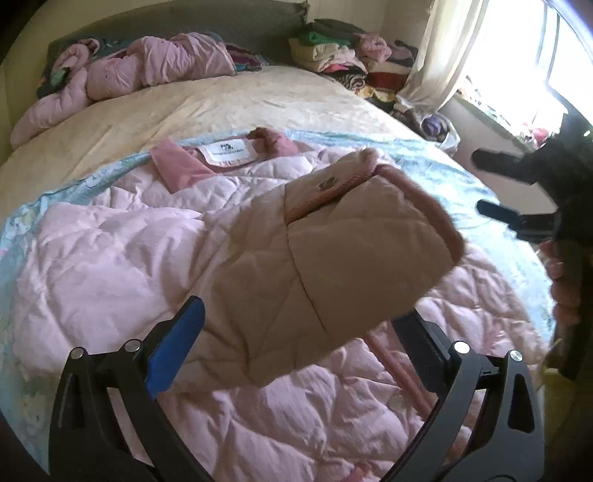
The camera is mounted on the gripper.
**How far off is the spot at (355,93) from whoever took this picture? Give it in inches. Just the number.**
52.9

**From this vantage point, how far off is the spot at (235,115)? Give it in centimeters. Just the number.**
54.1

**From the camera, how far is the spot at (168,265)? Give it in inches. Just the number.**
5.9

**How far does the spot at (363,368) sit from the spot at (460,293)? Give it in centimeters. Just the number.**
16.2

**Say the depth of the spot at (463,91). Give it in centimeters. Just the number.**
121.7

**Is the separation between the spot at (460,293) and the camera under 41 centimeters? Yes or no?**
Yes

